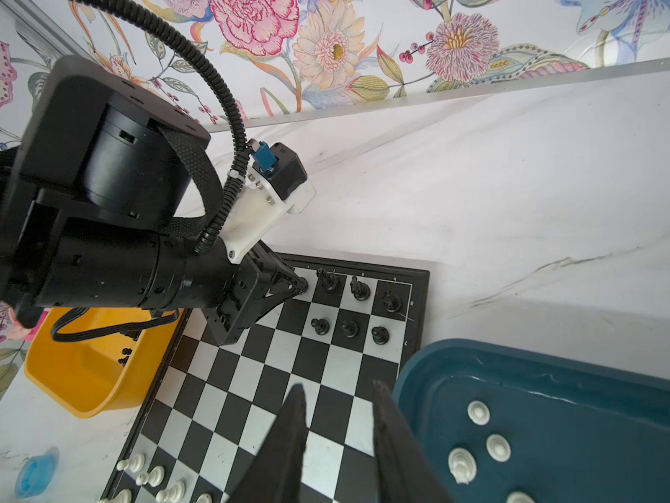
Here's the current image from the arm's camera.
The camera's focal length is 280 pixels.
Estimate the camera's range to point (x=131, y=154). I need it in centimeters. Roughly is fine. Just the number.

13

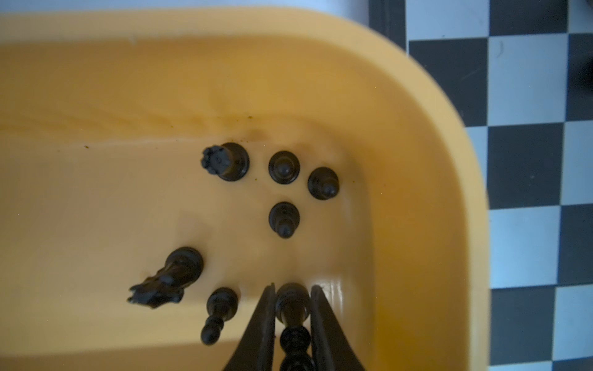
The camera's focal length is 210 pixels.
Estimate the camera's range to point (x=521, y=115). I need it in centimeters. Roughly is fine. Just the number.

9

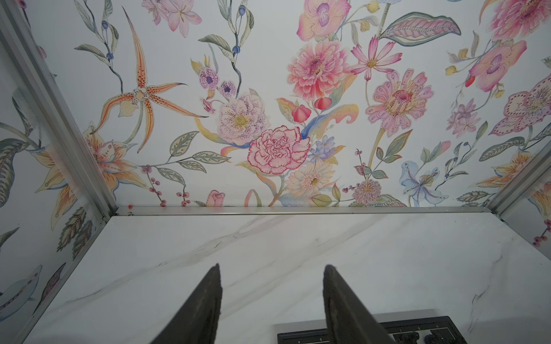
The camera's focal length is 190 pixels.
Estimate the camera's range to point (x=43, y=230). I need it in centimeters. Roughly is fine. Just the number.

37

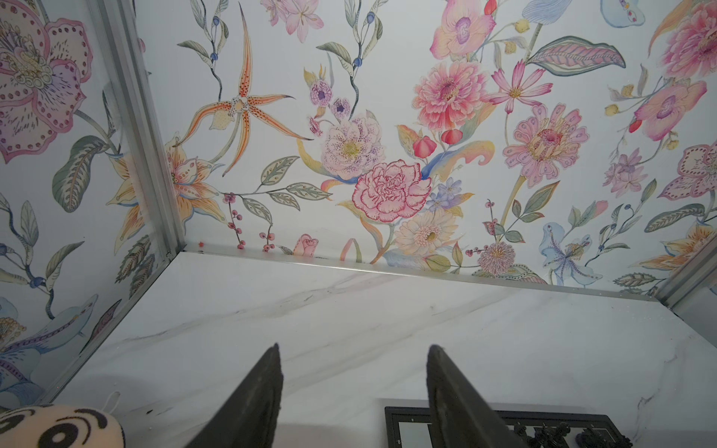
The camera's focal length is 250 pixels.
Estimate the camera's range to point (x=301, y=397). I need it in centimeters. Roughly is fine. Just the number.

33

